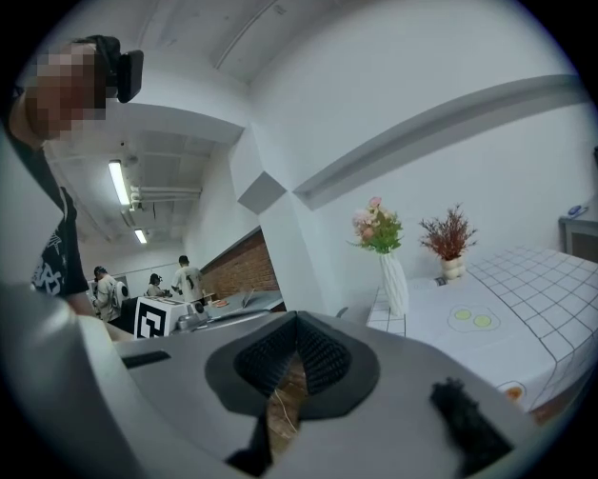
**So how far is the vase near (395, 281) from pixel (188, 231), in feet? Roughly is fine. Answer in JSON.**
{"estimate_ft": 16}

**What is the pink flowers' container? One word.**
Vase

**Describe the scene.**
A wide-angle view from a gripper shows a white-walled room with a table on the right, covered by a white cloth with a grid pattern and holding two flower arrangements. A person wearing a head-mounted device stands close by on the left, with their face pixelated. Several other people are in the background near a brick-patterned wall section.

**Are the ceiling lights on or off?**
The ceiling lights are on.

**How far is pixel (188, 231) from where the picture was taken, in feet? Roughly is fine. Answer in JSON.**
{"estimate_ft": 12}

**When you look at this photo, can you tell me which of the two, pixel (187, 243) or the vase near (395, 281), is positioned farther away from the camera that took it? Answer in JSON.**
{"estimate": "pixel (187, 243)"}

